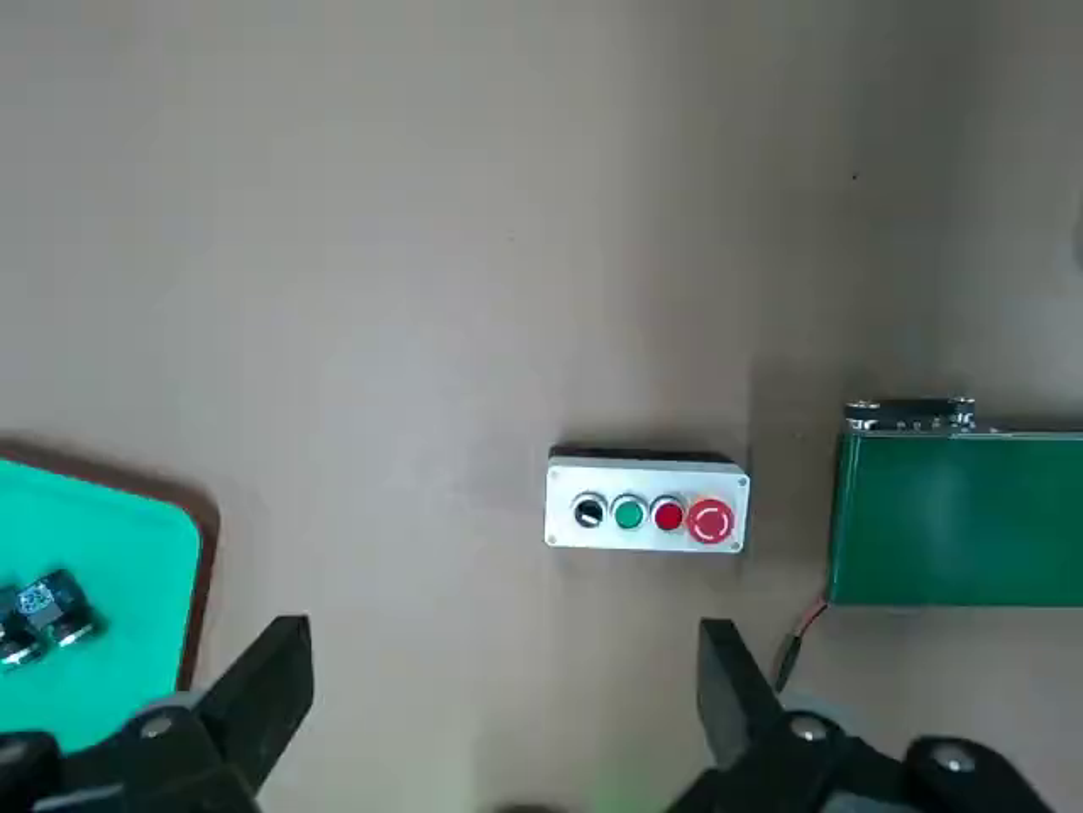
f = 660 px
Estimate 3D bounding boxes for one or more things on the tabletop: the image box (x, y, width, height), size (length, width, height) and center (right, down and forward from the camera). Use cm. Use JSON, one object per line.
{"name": "push button control box", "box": [545, 449, 206, 105], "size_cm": [16.7, 8.2, 8.4], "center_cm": [8.9, 7.8, 57.5]}

